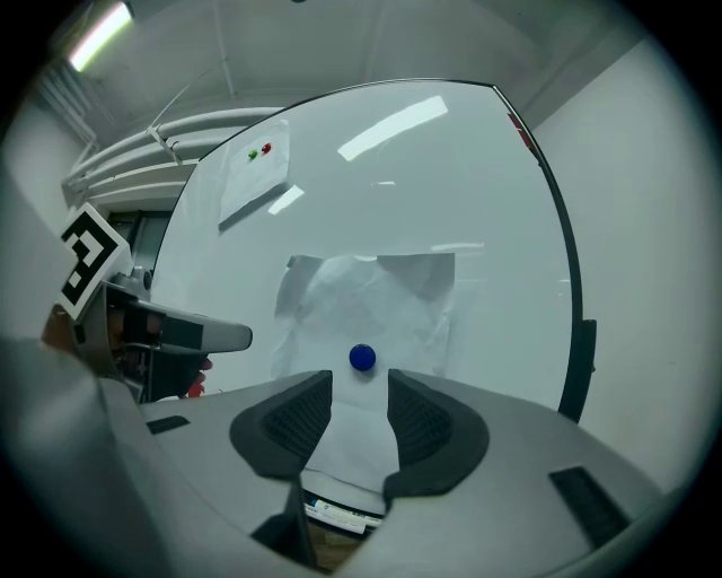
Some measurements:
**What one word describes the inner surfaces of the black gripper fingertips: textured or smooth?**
Textured

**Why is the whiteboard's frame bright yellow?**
The whiteboard's frame isn't yellow; it is dark.

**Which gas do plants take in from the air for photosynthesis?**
Carbon dioxide

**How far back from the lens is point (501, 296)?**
6.1 inches

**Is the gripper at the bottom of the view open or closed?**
The gripper is open, with a gap between its two fingers.

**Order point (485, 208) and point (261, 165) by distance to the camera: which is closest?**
point (485, 208)

